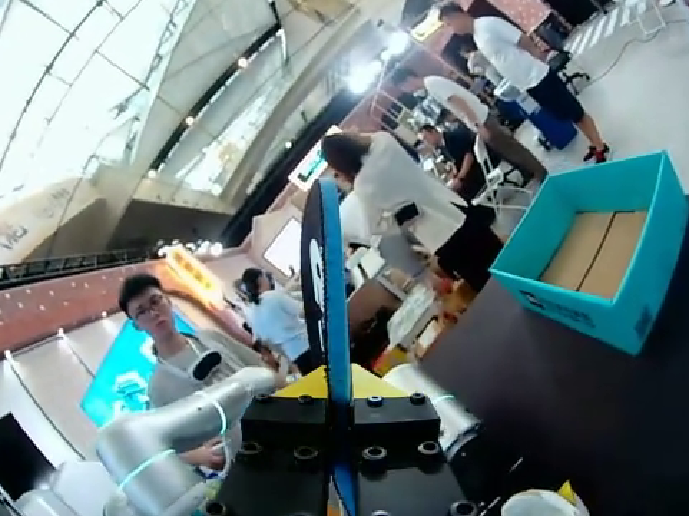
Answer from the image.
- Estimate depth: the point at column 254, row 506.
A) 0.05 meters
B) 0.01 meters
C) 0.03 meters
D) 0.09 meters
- A)
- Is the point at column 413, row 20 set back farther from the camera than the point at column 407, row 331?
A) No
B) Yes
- B)
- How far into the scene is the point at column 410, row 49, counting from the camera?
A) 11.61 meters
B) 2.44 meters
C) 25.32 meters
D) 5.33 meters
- D)
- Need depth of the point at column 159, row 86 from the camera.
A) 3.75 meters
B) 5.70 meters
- A)
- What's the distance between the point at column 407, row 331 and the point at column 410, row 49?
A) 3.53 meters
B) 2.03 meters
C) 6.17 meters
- C)
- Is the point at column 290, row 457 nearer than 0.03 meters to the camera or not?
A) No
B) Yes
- A)
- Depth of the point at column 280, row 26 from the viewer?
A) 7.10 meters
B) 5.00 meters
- B)
